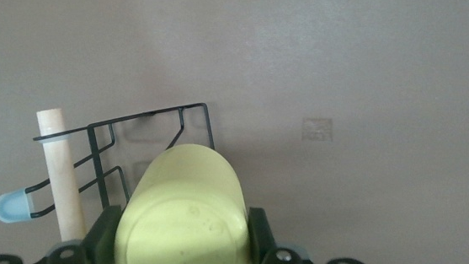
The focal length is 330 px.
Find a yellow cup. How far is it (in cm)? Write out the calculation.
Position in the image: (183, 241)
Endpoints: (119, 224), (246, 224)
Size in pixels = 246 − 119 = 127 px
Actual size ≈ 5.5 cm
Distance = focal length × actual size / size in pixels = 330 × 5.5 / 127 = 14.3 cm
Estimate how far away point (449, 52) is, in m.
0.31
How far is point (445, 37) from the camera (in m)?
0.31
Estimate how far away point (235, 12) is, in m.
0.33
